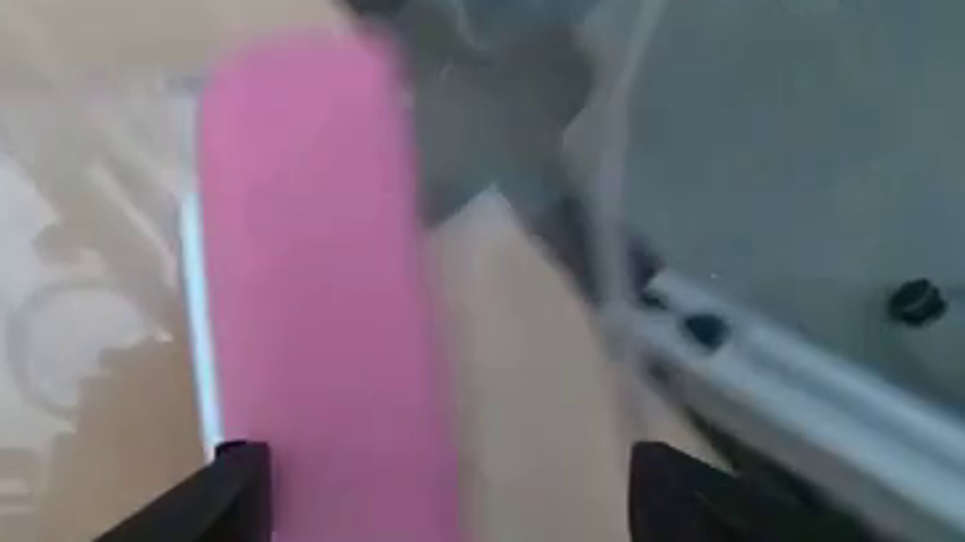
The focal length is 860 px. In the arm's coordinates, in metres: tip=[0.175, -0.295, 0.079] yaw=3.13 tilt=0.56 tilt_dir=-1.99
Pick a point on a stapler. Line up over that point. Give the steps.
Stapler: at (331, 408)
Spot straight below the gripper: (435, 486)
Offset right in the image ~ -0.015 m
Offset up in the image ~ 0.010 m
Image right, in the arm's axes = (cos(yaw), sin(yaw)) = (cos(3.13), sin(3.13)) = (-1.000, 0.012)
Image up, in the arm's axes = (-sin(yaw), cos(yaw)) = (-0.012, -1.000)
Move = offset right * image right + offset up * image up = -0.015 * (-1.000, 0.012) + 0.010 * (-0.012, -1.000) = (0.015, -0.010) m
Goal = tip + move = (0.175, -0.295) + (0.015, -0.010) = (0.190, -0.305) m
Length of the move = sqrt(0.015**2 + (-0.010)**2) = 0.018 m
Lined up before the move (within 0.02 m)? 0.018 < 0.02, so yes
